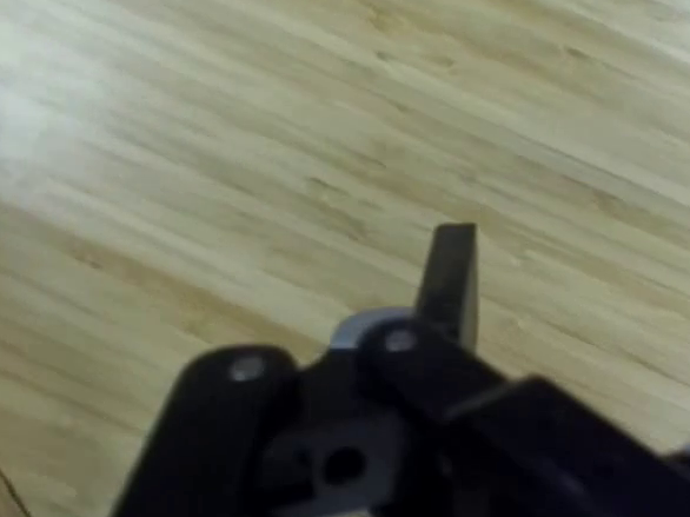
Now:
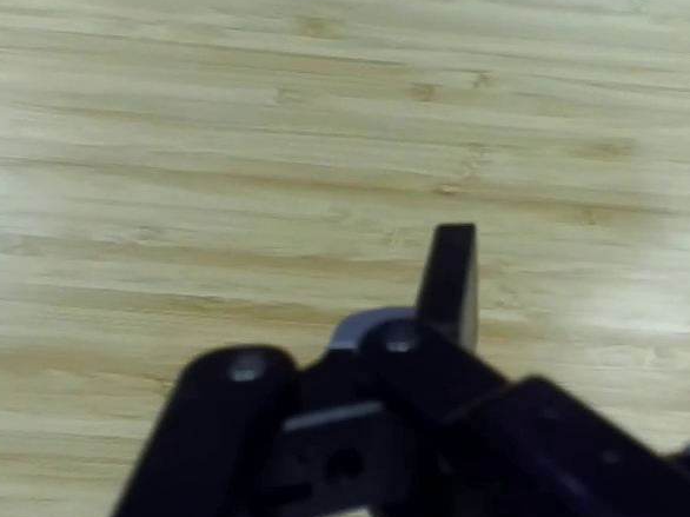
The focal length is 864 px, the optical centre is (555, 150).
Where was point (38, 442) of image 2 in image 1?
[261, 29]
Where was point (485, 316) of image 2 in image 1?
[683, 56]
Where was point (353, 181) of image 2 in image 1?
out of view
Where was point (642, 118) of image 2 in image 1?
out of view
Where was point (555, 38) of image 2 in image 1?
out of view
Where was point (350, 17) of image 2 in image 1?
out of view
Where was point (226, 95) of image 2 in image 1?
out of view
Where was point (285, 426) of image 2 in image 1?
on the gripper
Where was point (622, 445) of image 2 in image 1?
on the gripper
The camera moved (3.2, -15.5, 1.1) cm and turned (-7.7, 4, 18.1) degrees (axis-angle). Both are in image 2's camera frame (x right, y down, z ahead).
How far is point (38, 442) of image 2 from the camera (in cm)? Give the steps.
Same point in image 1: (261, 29)
Lens distortion: small
Without the rotation = (261, 29) rotated by (7.7, -4, -18.1) degrees = (143, 18)
Disparity in y = 18 − 442 = -424 px
Pixels from centre = 18 − 150 = -132 px
Depth = (focal length × move down − pixels from centre × move ahead) ÷ disparity = (864 × (-15.5) − (-132) × 1.1) ÷ (-424) = (-13392 − (-145.2)) ÷ (-424) = -13246.8 ÷ (-424) = 31.2 cm
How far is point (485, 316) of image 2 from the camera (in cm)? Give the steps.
Same point in image 1: (683, 56)
Lens distortion: small
Without the rotation = (683, 56) rotated by (7.7, -4, -18.1) degrees = (571, -88)
Disparity in y = -88 − 316 = -404 px
Pixels from centre = -88 − 150 = -238 px
Depth = (focal length × move down − pixels from centre × move ahead) ÷ disparity = (864 × (-15.5) − (-238) × 1.1) ÷ (-404) = (-13392 − (-261.8)) ÷ (-404) = -13130.2 ÷ (-404) = 32.5 cm
